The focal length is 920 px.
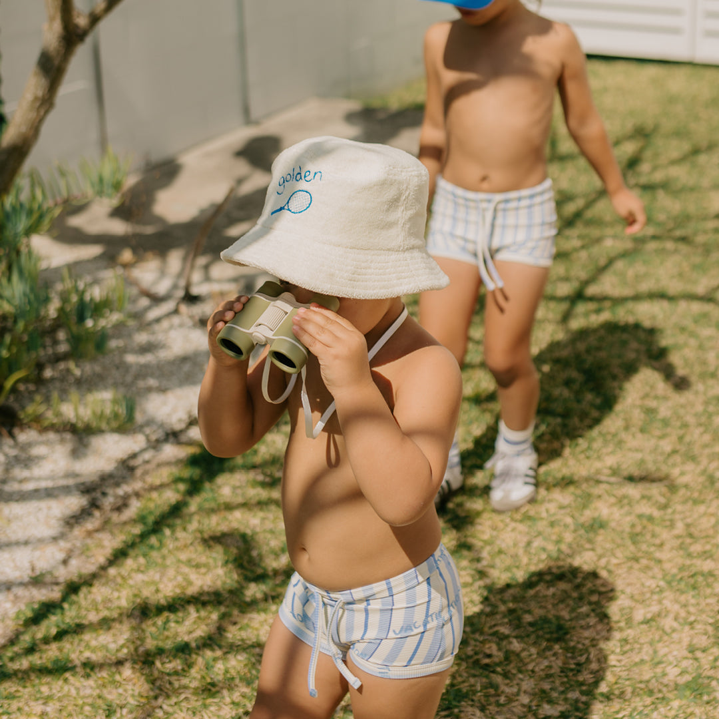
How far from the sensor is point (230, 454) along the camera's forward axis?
79.1 inches

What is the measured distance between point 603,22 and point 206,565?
9481 millimetres

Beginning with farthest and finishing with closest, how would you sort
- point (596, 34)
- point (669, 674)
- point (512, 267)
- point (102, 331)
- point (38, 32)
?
point (596, 34), point (38, 32), point (102, 331), point (512, 267), point (669, 674)

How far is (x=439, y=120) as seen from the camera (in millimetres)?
3186

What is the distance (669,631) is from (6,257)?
2692 mm

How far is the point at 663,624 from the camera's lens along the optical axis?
2768mm

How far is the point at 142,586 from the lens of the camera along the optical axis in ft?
9.63

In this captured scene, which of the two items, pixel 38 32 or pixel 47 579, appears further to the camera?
pixel 38 32

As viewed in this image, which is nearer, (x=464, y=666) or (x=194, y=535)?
(x=464, y=666)

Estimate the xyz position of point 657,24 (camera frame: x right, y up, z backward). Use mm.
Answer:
(3386, 3802, -10438)

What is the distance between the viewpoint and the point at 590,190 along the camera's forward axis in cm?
653

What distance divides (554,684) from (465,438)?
1.31 meters

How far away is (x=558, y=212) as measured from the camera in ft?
20.2

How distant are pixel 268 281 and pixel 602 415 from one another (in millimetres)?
2494

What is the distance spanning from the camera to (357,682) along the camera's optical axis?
73.7 inches

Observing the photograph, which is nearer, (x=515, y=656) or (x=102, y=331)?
(x=515, y=656)

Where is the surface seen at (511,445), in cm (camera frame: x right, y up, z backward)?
(56, -32, -336)

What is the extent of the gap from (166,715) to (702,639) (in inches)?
60.9

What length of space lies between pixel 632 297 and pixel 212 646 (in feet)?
10.5

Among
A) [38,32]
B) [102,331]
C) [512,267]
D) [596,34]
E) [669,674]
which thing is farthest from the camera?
[596,34]

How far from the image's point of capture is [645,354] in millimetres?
4398

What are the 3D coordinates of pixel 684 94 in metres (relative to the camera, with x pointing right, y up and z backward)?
(3.20, 2.62, -9.05)

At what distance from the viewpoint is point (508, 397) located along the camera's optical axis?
10.6 feet
